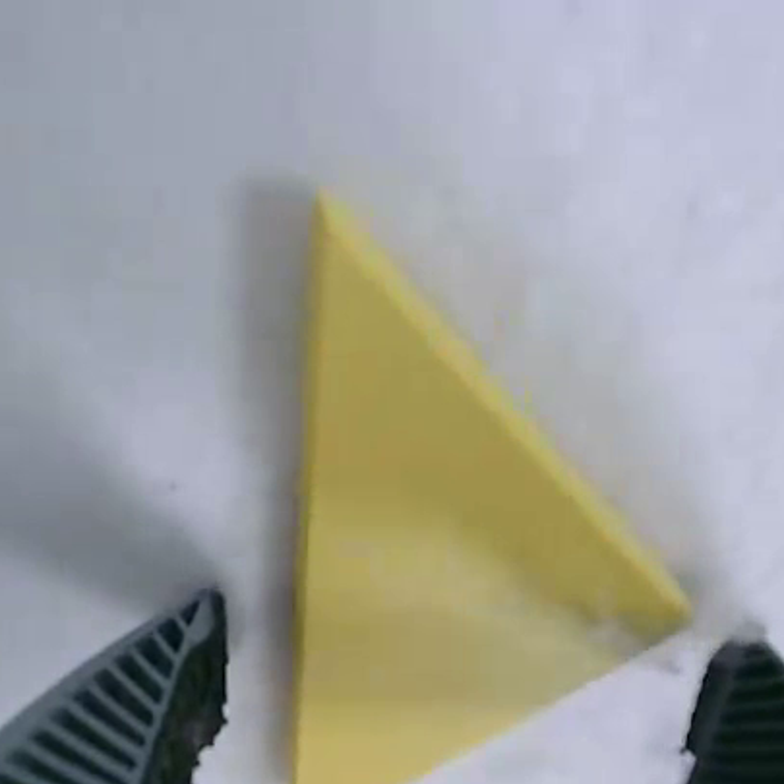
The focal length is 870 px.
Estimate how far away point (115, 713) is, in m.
0.10
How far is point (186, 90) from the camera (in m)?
0.09
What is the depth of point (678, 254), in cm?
9.5
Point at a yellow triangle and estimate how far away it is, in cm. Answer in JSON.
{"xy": [459, 556], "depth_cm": 11.3}
